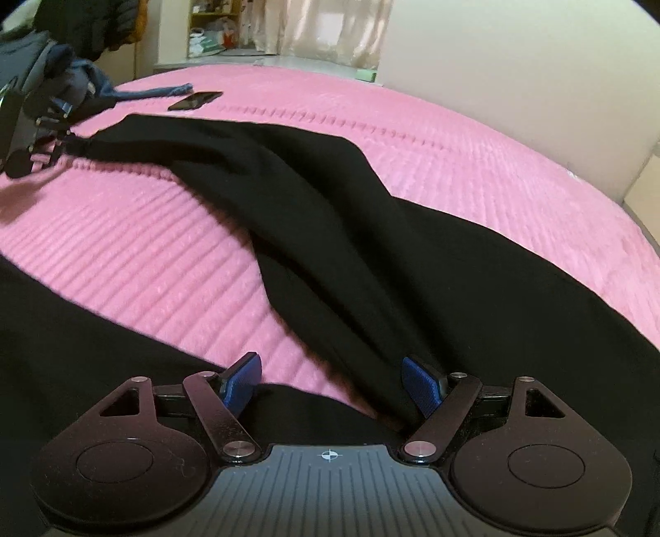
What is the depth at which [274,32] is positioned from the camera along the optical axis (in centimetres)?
160.6

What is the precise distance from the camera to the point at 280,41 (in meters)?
1.655
